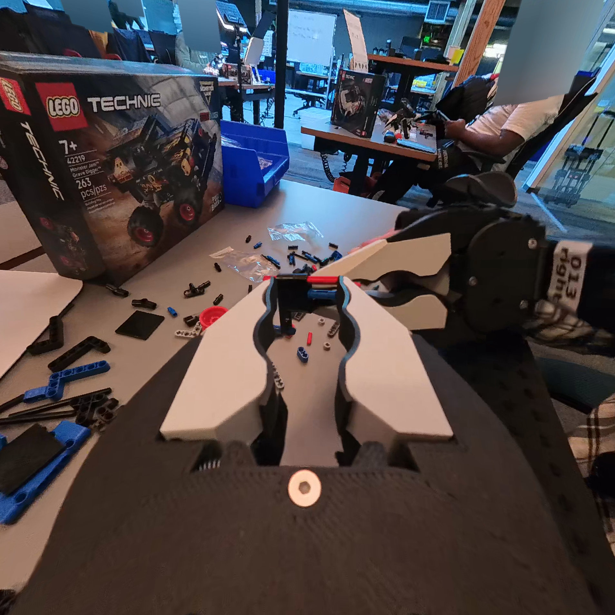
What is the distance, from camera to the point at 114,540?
4.3 centimetres

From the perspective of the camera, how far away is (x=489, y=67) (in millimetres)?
4858

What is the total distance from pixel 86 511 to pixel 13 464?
0.638 ft

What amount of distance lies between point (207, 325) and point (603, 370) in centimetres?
61.6

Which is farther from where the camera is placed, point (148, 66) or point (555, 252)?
point (148, 66)

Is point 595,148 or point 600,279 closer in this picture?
point 600,279

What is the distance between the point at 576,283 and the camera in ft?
0.468

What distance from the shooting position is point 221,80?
7.374 ft

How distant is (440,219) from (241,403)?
0.156 metres

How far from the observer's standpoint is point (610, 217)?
121.28 inches

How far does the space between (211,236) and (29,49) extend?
363.9 centimetres

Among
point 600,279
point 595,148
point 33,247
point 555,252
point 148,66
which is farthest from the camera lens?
point 595,148

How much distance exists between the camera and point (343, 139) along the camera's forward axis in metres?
1.410

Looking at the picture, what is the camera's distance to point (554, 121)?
141.5 cm

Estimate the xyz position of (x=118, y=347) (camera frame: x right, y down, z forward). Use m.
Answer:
(-0.181, 0.038, 0.247)

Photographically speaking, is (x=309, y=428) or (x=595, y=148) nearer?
(x=309, y=428)

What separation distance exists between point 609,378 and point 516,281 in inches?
15.60

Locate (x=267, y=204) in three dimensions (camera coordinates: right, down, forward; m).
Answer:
(-0.082, -0.208, 0.524)

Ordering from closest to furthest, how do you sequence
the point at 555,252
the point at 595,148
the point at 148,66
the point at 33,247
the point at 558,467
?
the point at 555,252
the point at 558,467
the point at 148,66
the point at 33,247
the point at 595,148

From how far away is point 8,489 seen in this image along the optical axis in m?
0.154

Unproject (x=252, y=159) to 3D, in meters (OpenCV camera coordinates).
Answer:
(-0.092, -0.247, 0.434)

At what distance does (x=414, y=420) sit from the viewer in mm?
65
